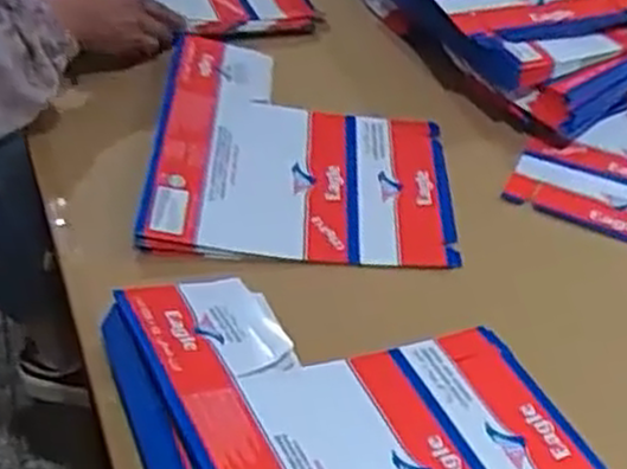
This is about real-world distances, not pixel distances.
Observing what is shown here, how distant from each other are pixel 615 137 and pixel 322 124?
33.5 centimetres

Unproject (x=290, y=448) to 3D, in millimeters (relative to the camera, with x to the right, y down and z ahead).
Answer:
(-16, 150, 649)

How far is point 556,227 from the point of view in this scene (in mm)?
942

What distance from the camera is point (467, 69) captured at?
3.580ft

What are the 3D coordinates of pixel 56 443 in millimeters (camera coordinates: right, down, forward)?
(-454, 371, 1668)

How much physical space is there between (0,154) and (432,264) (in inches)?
18.43

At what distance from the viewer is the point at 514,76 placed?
1040 millimetres

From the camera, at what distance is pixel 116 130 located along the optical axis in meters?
0.989

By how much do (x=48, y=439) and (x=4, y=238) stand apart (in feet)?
2.578

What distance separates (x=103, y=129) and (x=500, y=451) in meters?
0.538

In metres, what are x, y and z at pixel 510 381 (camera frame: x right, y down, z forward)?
(0.163, 0.123, 0.761)

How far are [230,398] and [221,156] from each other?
1.174ft

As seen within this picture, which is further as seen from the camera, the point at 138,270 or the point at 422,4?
the point at 422,4

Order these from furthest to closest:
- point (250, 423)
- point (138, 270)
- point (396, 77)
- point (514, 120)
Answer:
point (396, 77)
point (514, 120)
point (138, 270)
point (250, 423)

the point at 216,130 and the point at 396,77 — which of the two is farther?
the point at 396,77

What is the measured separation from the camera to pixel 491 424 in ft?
2.350

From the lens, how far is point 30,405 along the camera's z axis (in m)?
1.757

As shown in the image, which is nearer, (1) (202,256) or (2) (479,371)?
(2) (479,371)

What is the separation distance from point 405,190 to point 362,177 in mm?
47

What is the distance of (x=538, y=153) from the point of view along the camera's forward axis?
3.366 ft

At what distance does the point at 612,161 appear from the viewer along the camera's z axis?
1.018m

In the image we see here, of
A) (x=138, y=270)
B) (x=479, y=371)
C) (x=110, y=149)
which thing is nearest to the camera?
(x=479, y=371)

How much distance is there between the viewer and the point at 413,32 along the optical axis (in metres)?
1.192
